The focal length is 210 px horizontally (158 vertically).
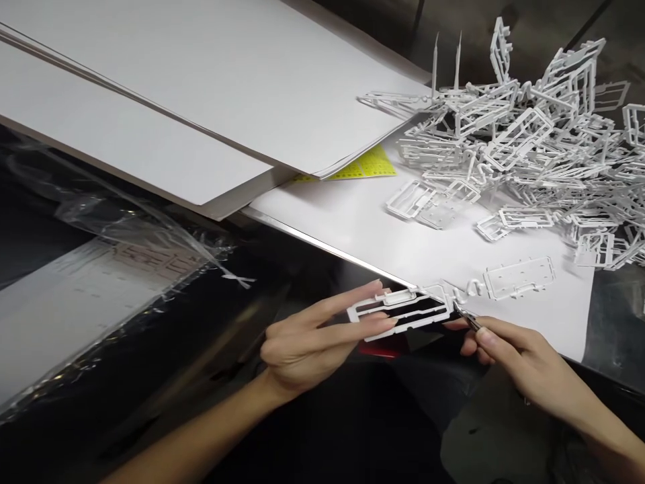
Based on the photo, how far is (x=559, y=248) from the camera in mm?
232

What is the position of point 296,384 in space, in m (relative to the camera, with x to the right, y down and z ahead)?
(-0.018, 0.154, 0.203)

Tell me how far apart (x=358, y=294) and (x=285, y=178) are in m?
0.212

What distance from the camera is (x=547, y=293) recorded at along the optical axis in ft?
0.687

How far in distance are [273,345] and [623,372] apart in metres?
0.457

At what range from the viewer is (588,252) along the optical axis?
0.656 feet

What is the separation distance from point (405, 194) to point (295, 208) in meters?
0.141

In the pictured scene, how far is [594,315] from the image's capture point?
0.618ft

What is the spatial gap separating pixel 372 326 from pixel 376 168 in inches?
10.71

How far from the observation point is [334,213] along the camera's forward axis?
0.949ft

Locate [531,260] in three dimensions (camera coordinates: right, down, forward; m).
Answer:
(0.202, 0.026, 0.155)

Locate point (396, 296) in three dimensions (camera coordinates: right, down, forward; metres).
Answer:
(0.059, 0.063, 0.177)

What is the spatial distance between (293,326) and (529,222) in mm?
339

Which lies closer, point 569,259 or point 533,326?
point 533,326

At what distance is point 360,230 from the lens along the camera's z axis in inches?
10.89

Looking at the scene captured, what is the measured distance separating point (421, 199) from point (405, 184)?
3.9cm

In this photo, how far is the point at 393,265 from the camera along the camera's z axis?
24.9 cm

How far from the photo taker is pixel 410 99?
11.07 inches

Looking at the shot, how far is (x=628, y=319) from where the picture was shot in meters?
0.177
